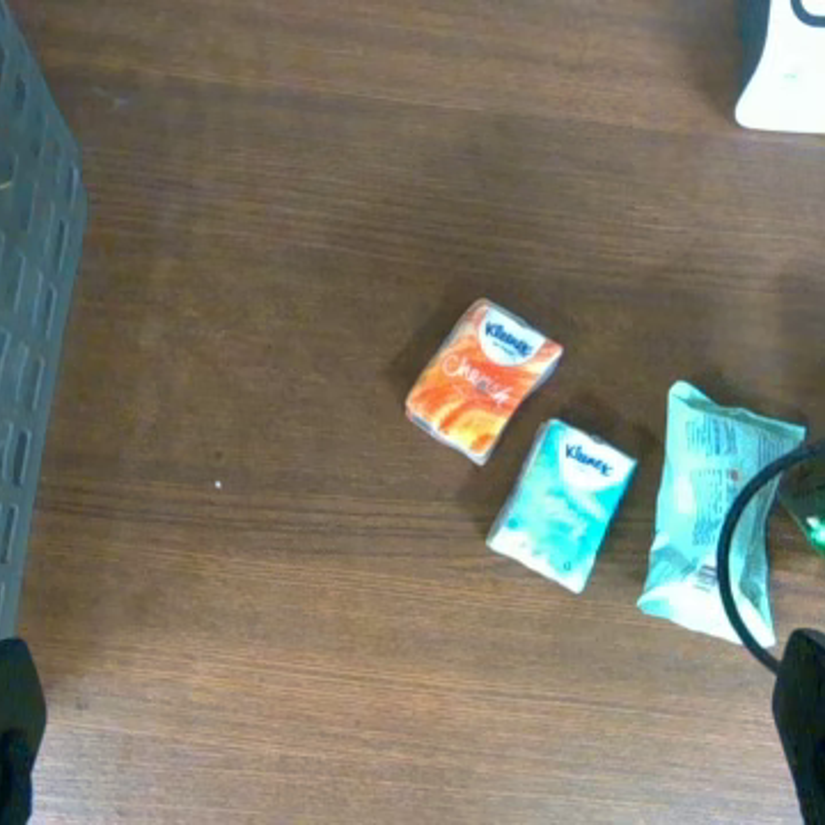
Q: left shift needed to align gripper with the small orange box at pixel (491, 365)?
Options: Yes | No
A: No
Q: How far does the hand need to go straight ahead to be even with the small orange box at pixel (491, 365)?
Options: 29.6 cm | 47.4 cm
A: 29.6 cm
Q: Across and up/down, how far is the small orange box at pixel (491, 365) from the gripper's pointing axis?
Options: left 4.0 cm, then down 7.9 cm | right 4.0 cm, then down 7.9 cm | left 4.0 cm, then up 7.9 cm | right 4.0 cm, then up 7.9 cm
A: right 4.0 cm, then down 7.9 cm
